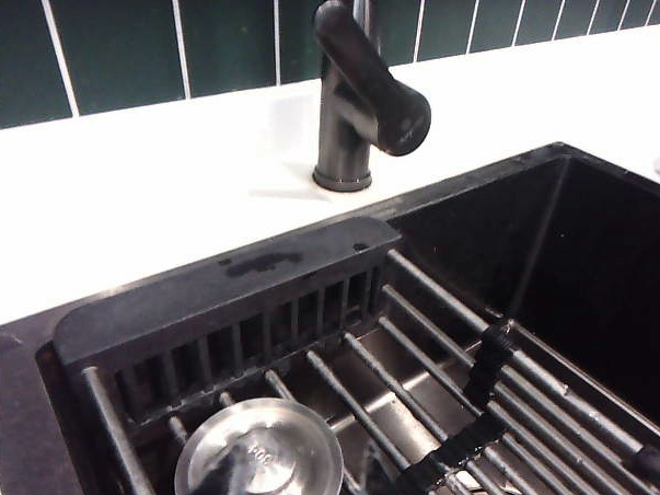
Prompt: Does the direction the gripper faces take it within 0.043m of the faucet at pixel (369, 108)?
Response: Yes

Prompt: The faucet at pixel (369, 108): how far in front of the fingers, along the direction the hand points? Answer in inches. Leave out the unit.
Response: 10.1

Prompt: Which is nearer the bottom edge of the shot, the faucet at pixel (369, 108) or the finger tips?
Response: The finger tips

